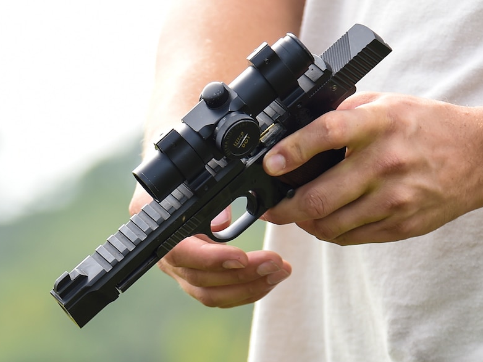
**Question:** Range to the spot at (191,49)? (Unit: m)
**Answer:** 0.961 metres

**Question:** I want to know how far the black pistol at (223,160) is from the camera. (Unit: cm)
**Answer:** 90.7 centimetres

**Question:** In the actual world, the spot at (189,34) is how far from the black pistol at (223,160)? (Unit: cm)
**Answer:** 9.9 centimetres

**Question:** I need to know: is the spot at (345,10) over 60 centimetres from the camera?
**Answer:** Yep

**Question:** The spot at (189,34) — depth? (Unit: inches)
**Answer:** 38.0 inches

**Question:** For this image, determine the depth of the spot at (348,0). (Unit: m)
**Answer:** 0.953 metres

